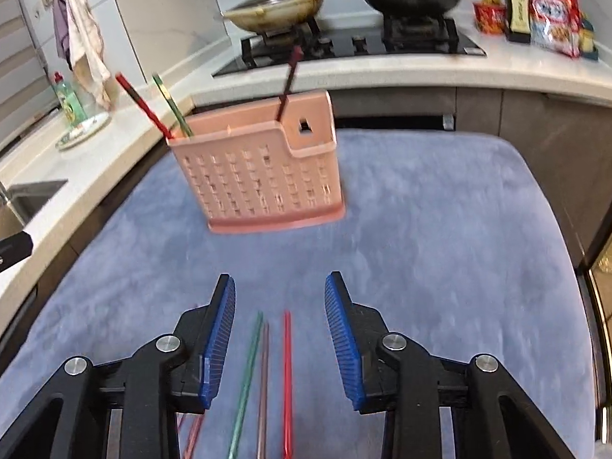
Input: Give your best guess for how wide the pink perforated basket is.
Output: Best guess: 180 mm.
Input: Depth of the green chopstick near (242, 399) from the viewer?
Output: The green chopstick near (242, 399) sits about 246 mm away.
